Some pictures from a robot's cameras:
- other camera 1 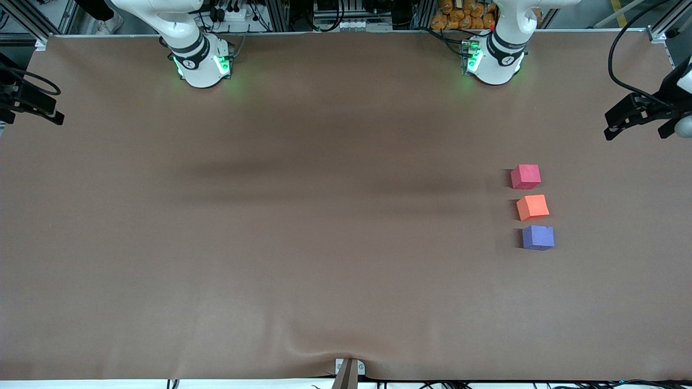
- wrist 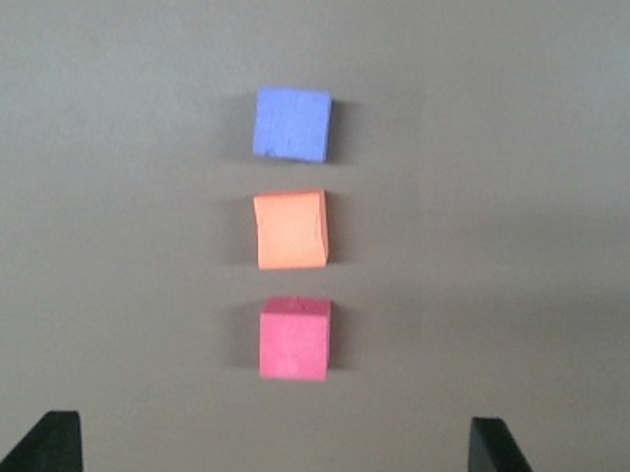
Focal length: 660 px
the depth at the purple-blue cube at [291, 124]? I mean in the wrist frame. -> 56.6 cm
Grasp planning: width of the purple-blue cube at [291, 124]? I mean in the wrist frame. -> 6.4 cm
